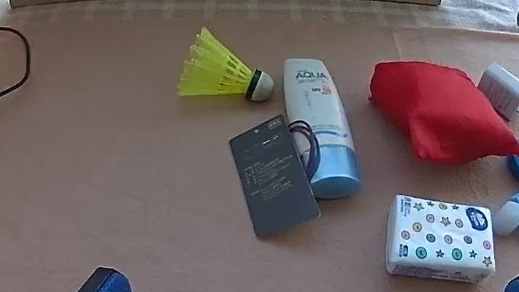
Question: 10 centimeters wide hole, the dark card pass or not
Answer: Yes.

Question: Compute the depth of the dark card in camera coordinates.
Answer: 32 centimeters.

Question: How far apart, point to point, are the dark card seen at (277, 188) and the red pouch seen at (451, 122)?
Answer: 14 centimeters.

